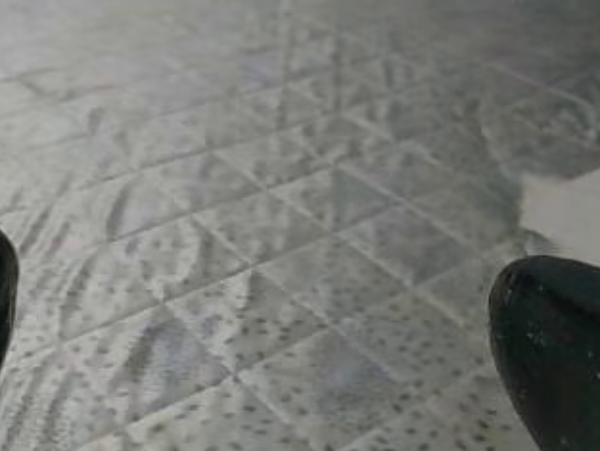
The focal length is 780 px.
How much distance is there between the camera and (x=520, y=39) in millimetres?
1150

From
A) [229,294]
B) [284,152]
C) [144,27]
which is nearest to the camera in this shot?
[229,294]

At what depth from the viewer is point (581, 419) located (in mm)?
85

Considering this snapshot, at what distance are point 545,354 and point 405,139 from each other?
2.660ft

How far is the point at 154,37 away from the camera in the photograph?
1072mm

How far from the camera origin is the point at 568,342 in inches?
3.41

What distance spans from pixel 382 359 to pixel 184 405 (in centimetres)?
15.9

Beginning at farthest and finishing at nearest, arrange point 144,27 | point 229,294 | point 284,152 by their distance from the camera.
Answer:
point 144,27, point 284,152, point 229,294

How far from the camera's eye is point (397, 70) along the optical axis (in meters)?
1.039

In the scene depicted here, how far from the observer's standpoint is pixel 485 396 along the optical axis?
0.589 m

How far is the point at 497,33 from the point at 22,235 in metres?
0.778

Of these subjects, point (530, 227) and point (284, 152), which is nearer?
point (530, 227)

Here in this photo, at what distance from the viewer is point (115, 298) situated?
63.0 cm

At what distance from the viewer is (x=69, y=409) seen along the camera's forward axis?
532 mm

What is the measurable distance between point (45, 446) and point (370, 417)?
0.751 ft

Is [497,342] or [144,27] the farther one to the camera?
[144,27]

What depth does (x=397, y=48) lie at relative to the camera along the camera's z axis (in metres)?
1.098

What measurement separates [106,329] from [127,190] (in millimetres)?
198

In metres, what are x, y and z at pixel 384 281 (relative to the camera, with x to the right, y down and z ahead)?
(0.071, 0.048, 0.685)

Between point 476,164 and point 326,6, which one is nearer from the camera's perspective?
point 476,164

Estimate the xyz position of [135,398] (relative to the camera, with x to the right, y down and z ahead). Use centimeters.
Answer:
(-12.0, 12.5, 54.7)

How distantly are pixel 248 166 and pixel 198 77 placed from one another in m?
0.216

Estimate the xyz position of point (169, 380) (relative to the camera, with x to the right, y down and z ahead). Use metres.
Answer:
(-0.097, 0.115, 0.564)
